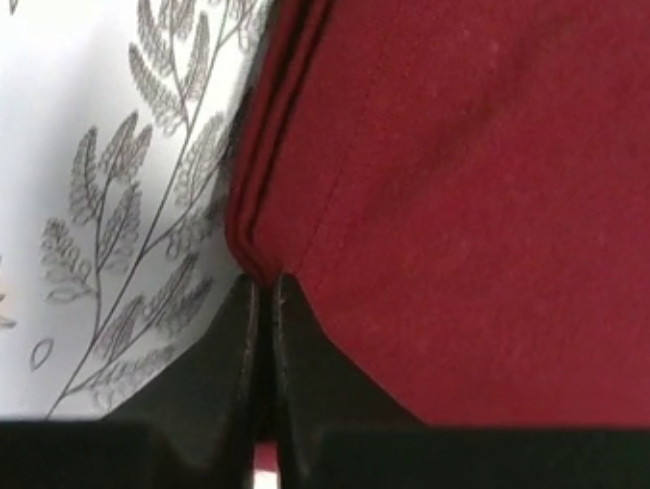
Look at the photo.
From the camera, how far is the spot at x=235, y=268?
15.2 centimeters.
Of the spot at x=279, y=418 and the spot at x=349, y=112, which one is farther from the camera?
The spot at x=349, y=112.
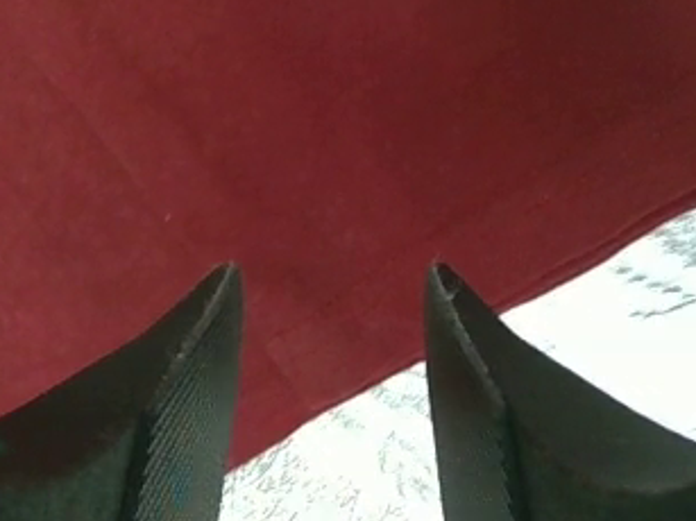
From the camera, how far is the spot at x=252, y=3?
18.5 centimeters.
